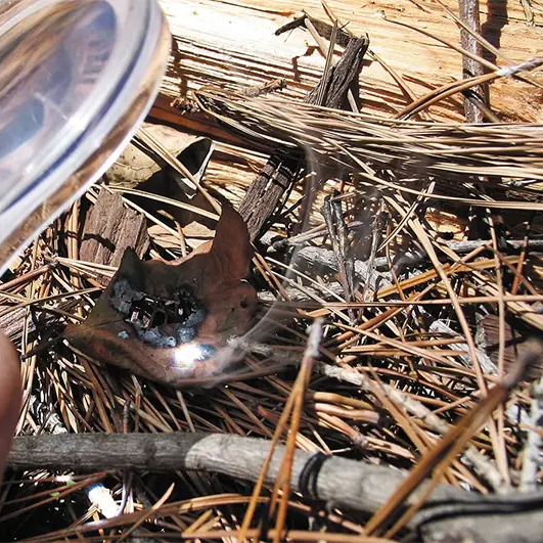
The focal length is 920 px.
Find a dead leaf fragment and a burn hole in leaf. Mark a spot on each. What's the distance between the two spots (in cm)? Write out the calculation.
Dead leaf fragment: at (174, 308), depth ≈ 30.5 cm
Burn hole in leaf: at (160, 314), depth ≈ 30.4 cm
Offset across the image ≈ 0.5 cm
Depth offset = 30.5 - 30.4 = 0.1 cm
Straight-line distance = √(offset across the image² + depth offset²) = √(0.5² + 0.1²) = 0.5 cm
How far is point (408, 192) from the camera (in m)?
0.308
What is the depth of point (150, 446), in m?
0.259
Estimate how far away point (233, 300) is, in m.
0.298
